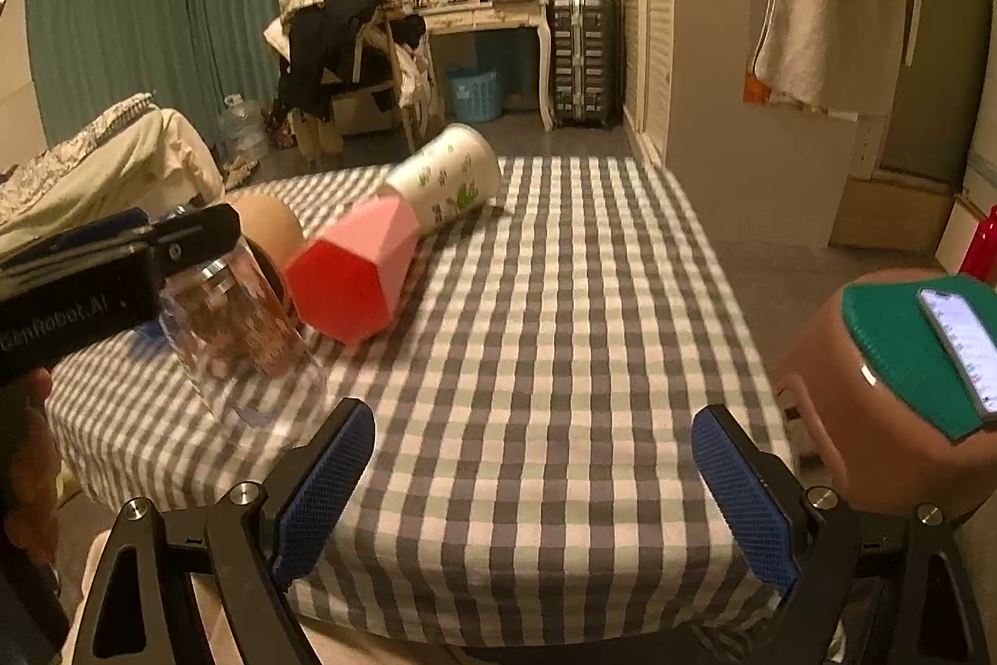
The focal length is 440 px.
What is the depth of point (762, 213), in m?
1.143
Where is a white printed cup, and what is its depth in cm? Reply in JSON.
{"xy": [450, 176], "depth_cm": 30.7}
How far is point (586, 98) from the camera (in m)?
2.047
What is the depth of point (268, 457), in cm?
17.0
